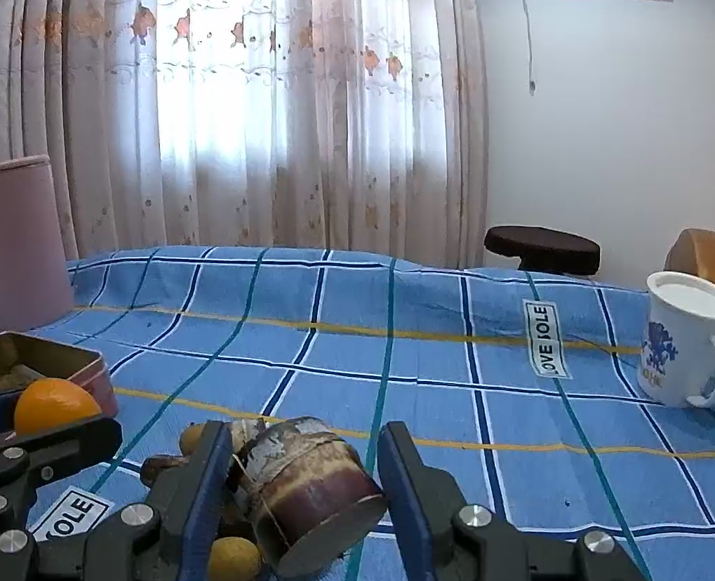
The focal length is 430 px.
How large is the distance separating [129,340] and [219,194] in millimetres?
997

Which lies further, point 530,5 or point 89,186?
point 530,5

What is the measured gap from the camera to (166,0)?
3.195 ft

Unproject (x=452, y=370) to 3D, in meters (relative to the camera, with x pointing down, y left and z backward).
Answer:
(0.067, -0.082, -0.360)

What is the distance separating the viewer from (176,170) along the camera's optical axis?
1.16 meters

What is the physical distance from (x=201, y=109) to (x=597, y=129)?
2.03 metres

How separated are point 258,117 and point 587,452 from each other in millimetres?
1371

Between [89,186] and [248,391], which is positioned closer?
[248,391]

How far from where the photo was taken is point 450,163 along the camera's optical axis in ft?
7.04

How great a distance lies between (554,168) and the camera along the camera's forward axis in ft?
7.33

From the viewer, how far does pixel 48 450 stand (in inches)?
4.18

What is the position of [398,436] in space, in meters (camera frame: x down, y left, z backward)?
(0.037, -0.011, -0.105)

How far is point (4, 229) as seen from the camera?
1.240 ft

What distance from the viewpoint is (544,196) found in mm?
2312

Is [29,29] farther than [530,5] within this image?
No

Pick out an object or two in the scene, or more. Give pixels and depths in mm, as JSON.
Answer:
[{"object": "brown banded chunk", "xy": [311, 491], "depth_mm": 87}]

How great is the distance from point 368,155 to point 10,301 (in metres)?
1.52

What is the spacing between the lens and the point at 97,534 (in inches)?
2.34
